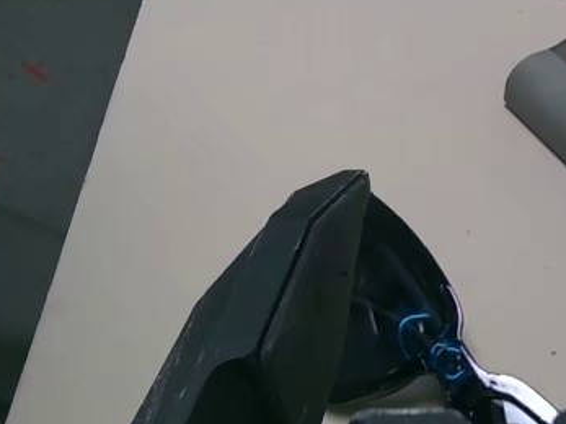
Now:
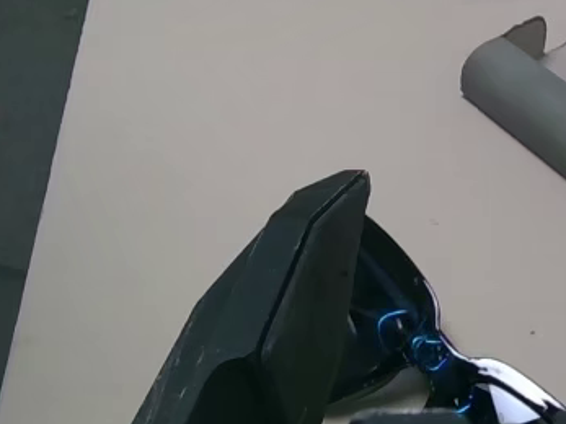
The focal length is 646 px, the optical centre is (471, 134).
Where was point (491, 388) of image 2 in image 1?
[506, 405]
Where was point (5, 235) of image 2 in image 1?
[48, 195]
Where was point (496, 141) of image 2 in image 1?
[534, 154]
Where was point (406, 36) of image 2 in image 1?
[454, 41]
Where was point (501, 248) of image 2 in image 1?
[529, 263]
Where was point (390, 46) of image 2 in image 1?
[437, 49]
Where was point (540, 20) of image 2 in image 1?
out of view
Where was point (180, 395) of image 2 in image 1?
on the gripper
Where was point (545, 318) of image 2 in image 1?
out of view
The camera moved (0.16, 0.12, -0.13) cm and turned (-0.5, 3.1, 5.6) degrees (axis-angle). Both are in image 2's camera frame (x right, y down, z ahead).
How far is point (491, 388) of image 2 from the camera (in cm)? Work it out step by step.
In image 1: (506, 405)
Lens distortion: small
With the camera's turn undone = (506, 405) rotated by (0.5, -3.1, -5.6) degrees = (497, 395)
Disparity in y = 395 - 388 = 7 px, too small to triangulate
Depth by eye ~ 19.0 cm
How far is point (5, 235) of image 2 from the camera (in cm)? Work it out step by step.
In image 1: (48, 195)
Lens distortion: too large to triangulate
Depth by eye ~ 103.8 cm
